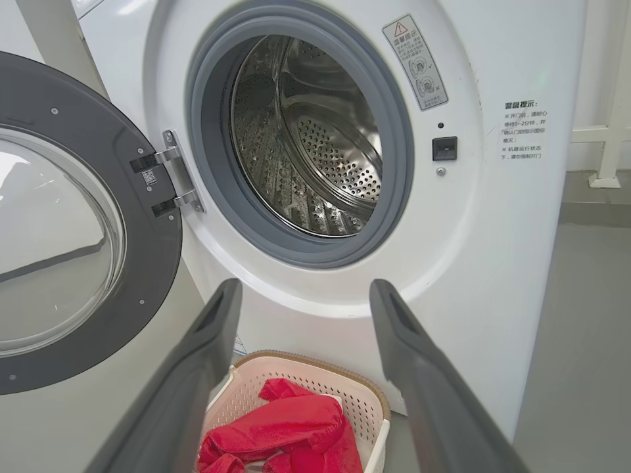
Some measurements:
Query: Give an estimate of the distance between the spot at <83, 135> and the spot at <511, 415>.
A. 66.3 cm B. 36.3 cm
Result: A. 66.3 cm
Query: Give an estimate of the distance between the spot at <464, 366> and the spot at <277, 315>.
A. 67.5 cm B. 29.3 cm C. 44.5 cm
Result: B. 29.3 cm
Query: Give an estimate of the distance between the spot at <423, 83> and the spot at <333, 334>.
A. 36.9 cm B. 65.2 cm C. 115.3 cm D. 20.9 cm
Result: A. 36.9 cm
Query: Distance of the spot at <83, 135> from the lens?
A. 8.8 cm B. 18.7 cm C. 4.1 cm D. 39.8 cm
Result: D. 39.8 cm
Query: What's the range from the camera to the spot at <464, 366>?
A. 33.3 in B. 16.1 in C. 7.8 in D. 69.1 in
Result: B. 16.1 in
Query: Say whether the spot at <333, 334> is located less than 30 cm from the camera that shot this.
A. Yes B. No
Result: B. No
